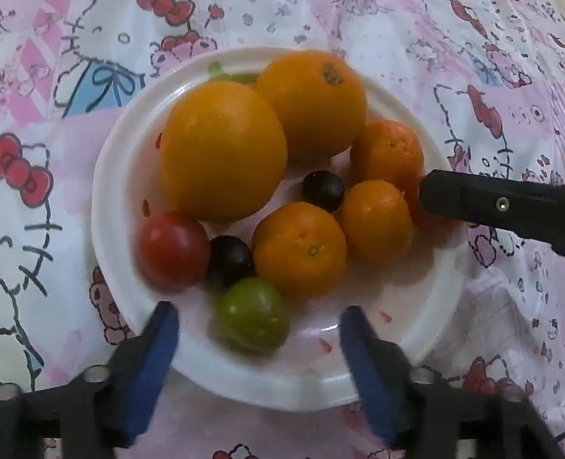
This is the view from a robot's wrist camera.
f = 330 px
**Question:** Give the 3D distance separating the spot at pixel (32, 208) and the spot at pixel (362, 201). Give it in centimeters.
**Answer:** approximately 15.5 cm

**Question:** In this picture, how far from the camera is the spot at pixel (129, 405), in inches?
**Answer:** approximately 2.4 in

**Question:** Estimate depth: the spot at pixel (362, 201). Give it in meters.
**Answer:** approximately 0.150 m

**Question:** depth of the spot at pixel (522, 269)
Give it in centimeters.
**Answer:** approximately 19.6 cm

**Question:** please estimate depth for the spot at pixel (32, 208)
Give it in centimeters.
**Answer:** approximately 11.9 cm

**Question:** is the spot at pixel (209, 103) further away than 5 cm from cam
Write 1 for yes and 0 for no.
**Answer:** 1

